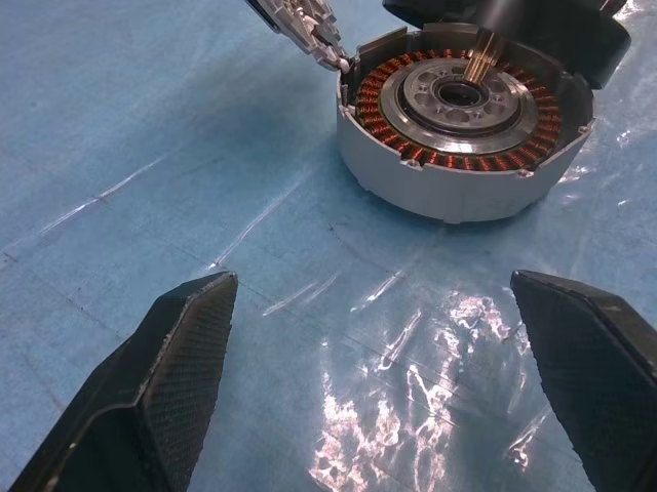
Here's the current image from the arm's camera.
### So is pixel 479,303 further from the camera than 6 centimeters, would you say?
Yes

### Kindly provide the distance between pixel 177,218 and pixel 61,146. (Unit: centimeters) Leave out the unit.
7.6

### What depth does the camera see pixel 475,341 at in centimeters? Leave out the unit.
12.9

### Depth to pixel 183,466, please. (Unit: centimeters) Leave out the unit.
7.0

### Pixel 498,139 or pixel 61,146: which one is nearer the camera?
pixel 498,139

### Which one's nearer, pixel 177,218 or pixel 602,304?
pixel 602,304

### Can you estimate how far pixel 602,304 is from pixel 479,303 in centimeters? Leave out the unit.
6.4

